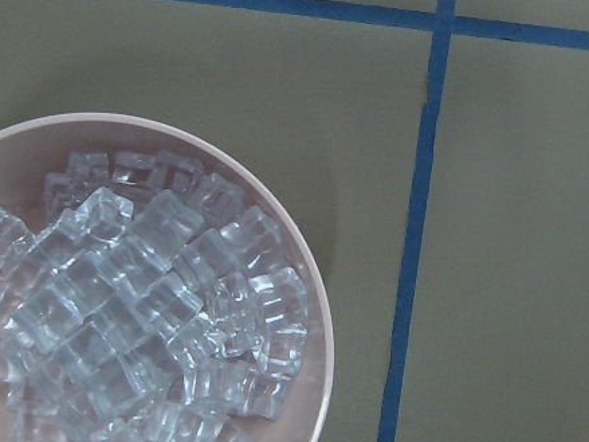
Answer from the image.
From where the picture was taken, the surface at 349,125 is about 34.8 centimetres away.
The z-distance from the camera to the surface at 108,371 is 31.0 centimetres.
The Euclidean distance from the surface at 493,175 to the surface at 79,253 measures 22.5 centimetres.
